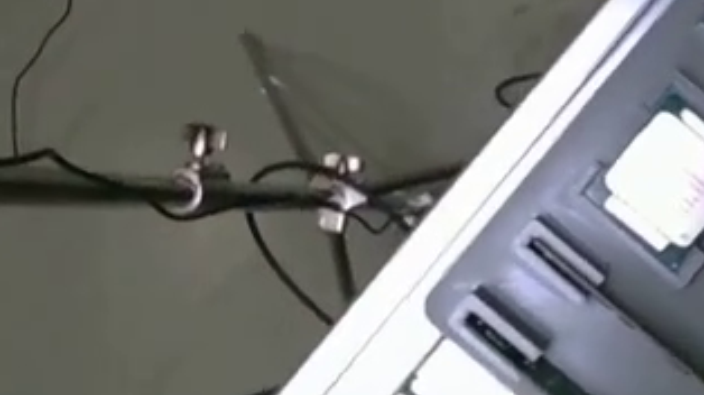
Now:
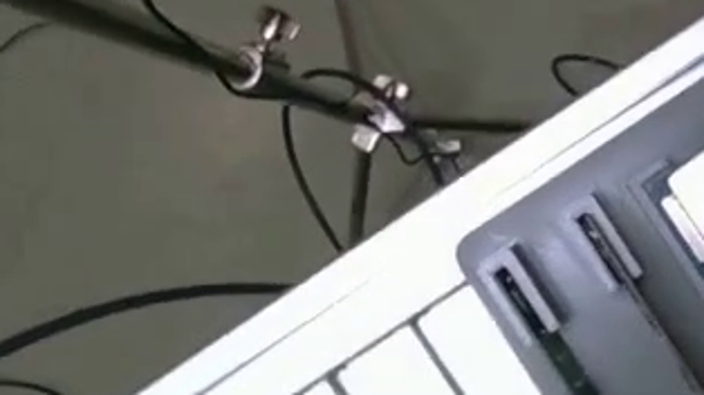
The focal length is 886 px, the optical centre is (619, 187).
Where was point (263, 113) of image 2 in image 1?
[228, 224]
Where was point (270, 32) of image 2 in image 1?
[200, 148]
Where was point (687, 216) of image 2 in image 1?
[633, 211]
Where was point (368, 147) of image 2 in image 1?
[337, 227]
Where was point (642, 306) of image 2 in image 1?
[613, 309]
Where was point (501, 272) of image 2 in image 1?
[470, 318]
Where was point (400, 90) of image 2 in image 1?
[352, 164]
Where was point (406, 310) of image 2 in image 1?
[395, 380]
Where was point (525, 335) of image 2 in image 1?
[511, 371]
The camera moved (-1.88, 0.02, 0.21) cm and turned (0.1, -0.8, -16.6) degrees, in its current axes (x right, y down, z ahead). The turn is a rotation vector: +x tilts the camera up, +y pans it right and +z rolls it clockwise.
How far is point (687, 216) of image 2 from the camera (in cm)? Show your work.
Match in image 1: (633, 211)
Lens distortion: small
Corrected for the turn = (633, 211) rotated by (-0.1, 0.8, 16.6) degrees = (638, 217)
Parallax in x = 638 - 687 = -49 px
Pixels from centre = 638 - 619 = 19 px
Depth = (focal length * move right - pixels from centre * move ahead) / parallax = (886 * (-1.88) - 19 * 0.21) / (-49) = (-1665.68 - 3.99) / (-49) = -1669.67 / (-49) = 34.1 cm
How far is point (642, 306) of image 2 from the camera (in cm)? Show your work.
Match in image 1: (613, 309)
Lens distortion: small
Corrected for the turn = (613, 309) rotated by (-0.1, 0.8, 16.6) degrees = (590, 306)
Parallax in x = 590 - 642 = -52 px
Pixels from centre = 590 - 619 = -29 px
Depth = (focal length * move right - pixels from centre * move ahead) / parallax = (886 * (-1.88) - (-29) * 0.21) / (-52) = (-1665.68 - (-6.09)) / (-52) = -1659.59 / (-52) = 31.9 cm
